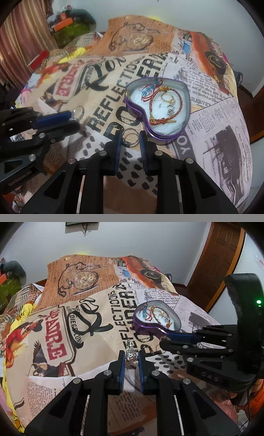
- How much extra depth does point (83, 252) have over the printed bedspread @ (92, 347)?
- 72.5 cm
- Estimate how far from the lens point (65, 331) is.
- 17.4 cm
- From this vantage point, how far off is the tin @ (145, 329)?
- 18.5 cm
